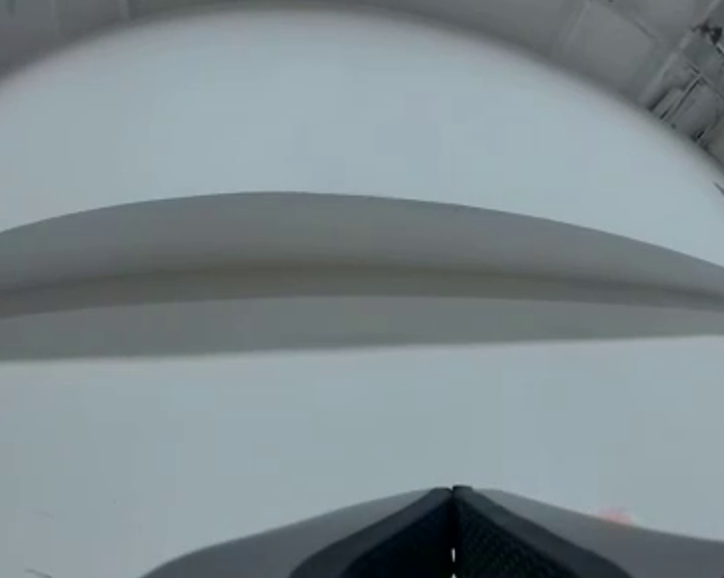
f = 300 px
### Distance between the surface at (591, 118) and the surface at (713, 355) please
The surface at (713, 355) lies at a distance from the surface at (591, 118) of about 94.5 centimetres.

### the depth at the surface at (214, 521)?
The surface at (214, 521) has a depth from the camera of 32.2 centimetres.

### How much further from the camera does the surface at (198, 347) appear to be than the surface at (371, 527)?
The distance from the camera to the surface at (198, 347) minus the distance to the surface at (371, 527) comes out to 39.4 centimetres.

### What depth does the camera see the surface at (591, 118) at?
The estimated depth of the surface at (591, 118) from the camera is 86.1 centimetres.

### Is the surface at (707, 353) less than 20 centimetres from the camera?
no

